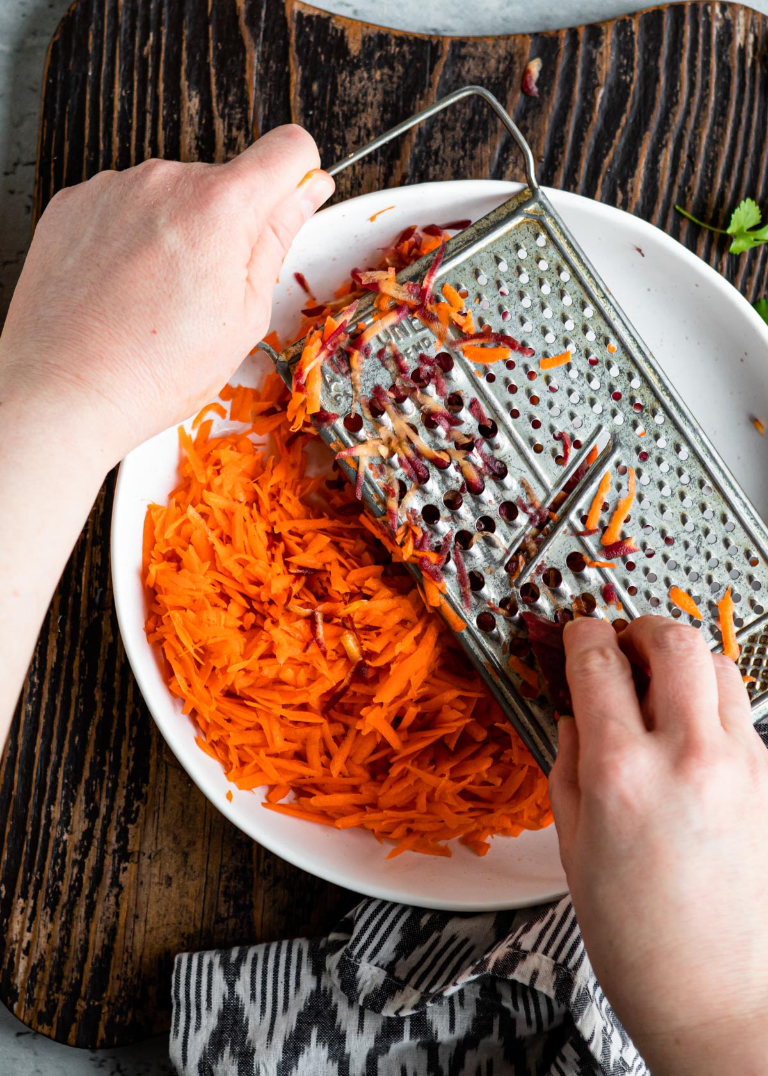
> Work out whether the spot at (x=165, y=817) or the spot at (x=224, y=286) is the more distant one. Format: JSON
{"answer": "spot at (x=165, y=817)"}
> Under 30cm from the camera, the grater wire handle? Format: JSON
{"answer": false}
> How far is the spot at (x=459, y=839) from me, looking through this camera? (in centimetres) Format: JSON
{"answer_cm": 44.4}
> Straight-line distance, the spot at (x=224, y=286) to the grater wire handle at pixel (x=431, y=114)? (in centimetres) Format: JSON
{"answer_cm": 11.9}
